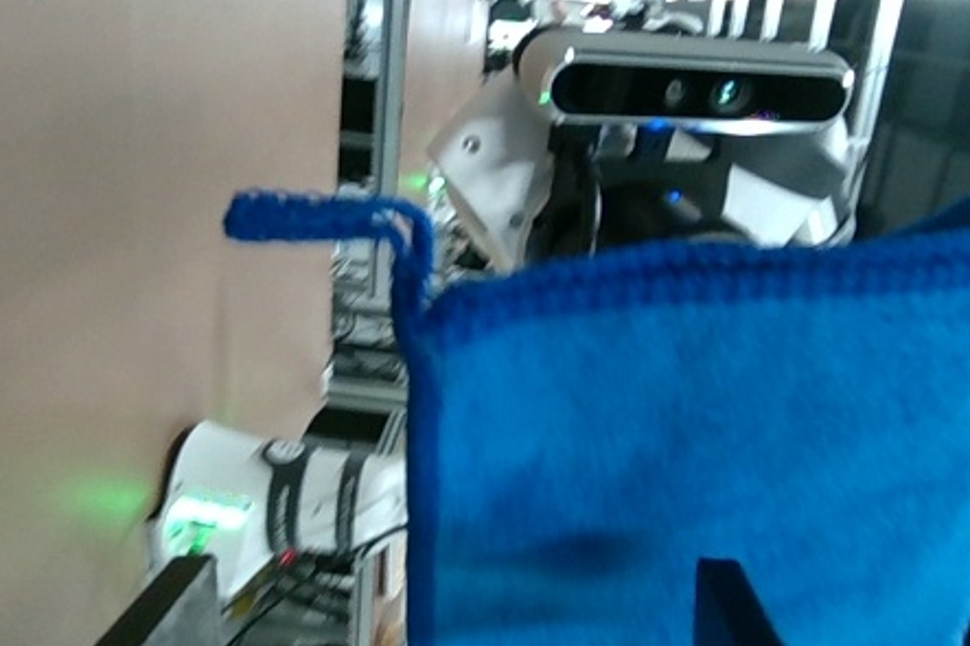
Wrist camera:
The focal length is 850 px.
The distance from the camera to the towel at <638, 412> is 6 inches.
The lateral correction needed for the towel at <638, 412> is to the right.
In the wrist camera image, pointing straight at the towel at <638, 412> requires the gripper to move up.
